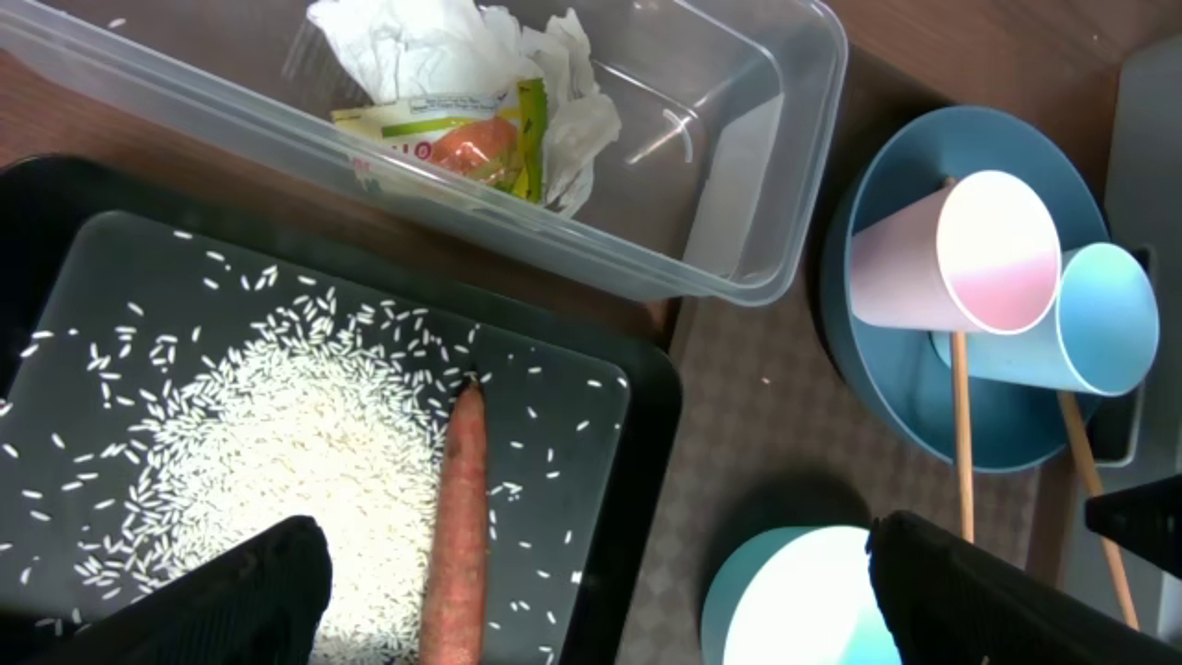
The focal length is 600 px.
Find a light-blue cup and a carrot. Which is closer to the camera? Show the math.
Light-blue cup: at (1085, 351), depth: about 31.5 cm
Carrot: at (453, 606), depth: about 25.0 cm
Comparison: 25.0 < 31.5
Answer: carrot
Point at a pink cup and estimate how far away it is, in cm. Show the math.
Pixel: (966, 237)
Edges: (954, 185), (954, 329)
Apparent size = 329 - 185 = 144 px
Actual size: about 6.6 cm
Depth = focal length * actual size / apparent size = 600 * 6.6 / 144 = 27.5 cm
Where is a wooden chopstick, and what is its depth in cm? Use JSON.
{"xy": [1077, 435], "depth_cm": 32.8}
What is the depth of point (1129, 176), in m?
0.415
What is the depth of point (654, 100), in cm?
32.2
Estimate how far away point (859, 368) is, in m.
0.301
